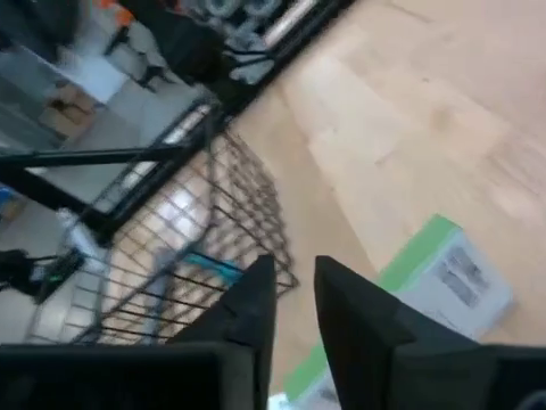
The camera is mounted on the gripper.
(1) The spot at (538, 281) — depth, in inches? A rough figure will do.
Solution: 8 in
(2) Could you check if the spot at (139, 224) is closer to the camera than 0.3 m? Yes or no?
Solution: no
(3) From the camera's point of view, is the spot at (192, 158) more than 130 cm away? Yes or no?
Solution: no
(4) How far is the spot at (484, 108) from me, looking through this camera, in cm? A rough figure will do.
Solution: 29 cm
